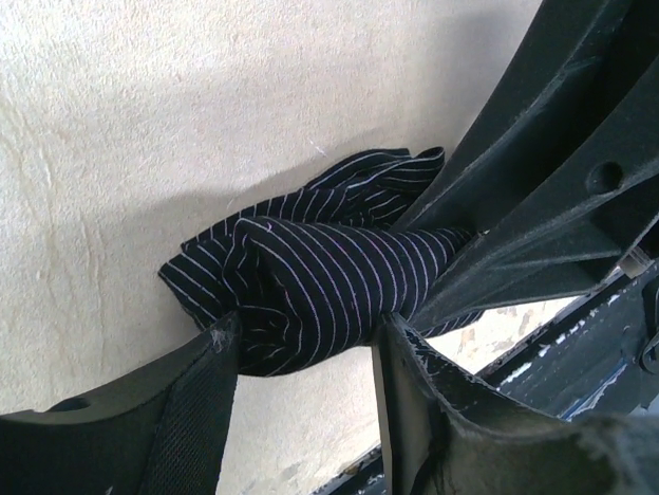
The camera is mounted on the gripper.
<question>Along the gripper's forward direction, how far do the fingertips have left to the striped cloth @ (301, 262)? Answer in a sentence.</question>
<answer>Ignoring sideways offset, the striped cloth is ahead of the fingertips along the approach axis by 7 mm.</answer>
